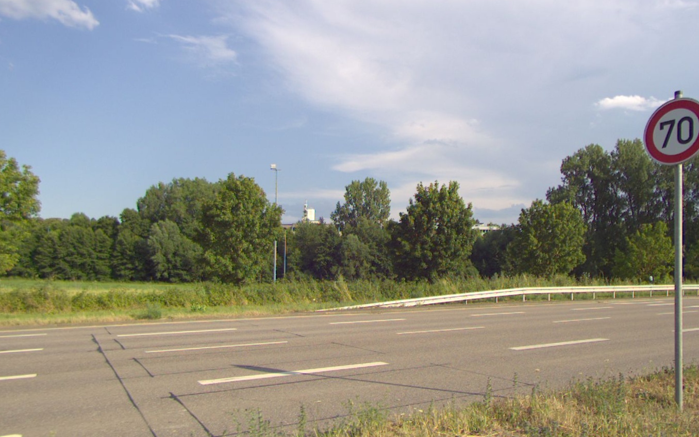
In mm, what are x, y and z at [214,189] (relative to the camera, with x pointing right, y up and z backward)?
(-8584, 1718, -32514)

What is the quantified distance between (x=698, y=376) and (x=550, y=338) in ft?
15.2

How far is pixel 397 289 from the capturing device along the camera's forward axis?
27212mm

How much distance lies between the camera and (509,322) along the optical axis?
13.9 m

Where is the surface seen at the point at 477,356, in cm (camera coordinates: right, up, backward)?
(208, -216, -813)

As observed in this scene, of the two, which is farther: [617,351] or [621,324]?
[621,324]

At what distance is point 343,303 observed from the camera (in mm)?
20732

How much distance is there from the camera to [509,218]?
5105cm

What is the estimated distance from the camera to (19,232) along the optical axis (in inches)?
1102

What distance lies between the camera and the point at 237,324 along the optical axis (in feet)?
46.2

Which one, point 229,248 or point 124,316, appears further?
point 229,248

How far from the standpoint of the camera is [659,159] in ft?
16.3

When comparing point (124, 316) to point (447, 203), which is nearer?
point (124, 316)

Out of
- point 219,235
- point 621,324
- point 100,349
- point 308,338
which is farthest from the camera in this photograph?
point 219,235

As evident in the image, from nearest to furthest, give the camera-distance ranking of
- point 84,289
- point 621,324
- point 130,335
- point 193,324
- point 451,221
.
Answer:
point 130,335 → point 621,324 → point 193,324 → point 84,289 → point 451,221

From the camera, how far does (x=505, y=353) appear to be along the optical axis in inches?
330

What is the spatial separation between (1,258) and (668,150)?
30.9 metres

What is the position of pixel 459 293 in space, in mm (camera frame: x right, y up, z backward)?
(5234, -3438, -23939)

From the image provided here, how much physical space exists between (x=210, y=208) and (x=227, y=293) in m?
10.7

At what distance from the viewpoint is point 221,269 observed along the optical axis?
106 feet

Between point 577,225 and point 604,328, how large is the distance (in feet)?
125

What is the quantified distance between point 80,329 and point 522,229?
4220 centimetres

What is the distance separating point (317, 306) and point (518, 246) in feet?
117
